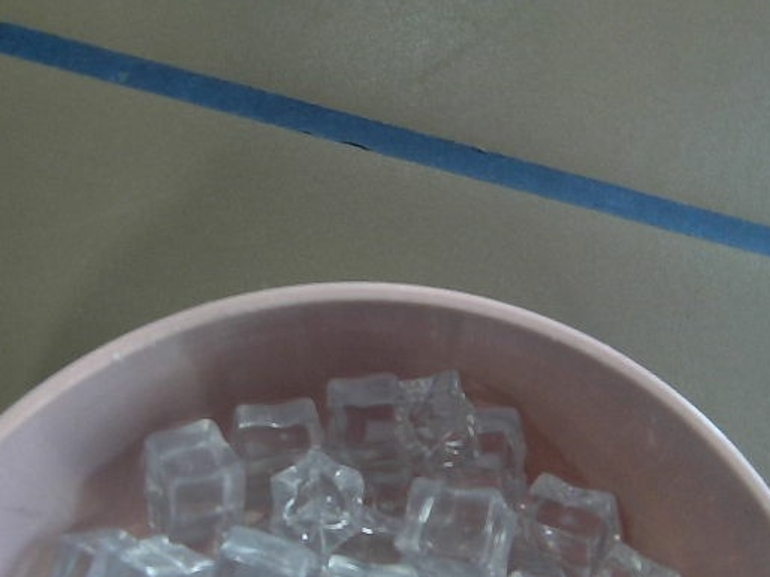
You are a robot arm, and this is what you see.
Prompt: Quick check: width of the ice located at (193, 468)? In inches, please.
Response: 1.0 inches

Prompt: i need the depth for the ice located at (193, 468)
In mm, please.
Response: 181 millimetres

